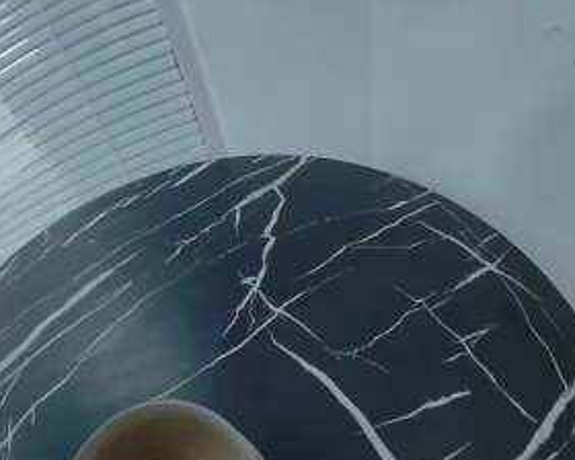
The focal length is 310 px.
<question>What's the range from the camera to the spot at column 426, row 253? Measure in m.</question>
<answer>Approx. 0.268 meters.</answer>
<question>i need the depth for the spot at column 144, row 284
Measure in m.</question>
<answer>Approx. 0.288 meters.</answer>
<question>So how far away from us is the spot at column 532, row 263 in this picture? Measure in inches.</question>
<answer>Approx. 9.7 inches.</answer>
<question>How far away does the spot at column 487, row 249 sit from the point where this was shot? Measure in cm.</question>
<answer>Approx. 26.5 centimeters.</answer>
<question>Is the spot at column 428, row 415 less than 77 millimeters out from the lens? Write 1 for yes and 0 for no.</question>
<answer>0</answer>
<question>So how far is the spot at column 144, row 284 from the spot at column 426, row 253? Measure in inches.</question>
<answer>Approx. 10.4 inches.</answer>
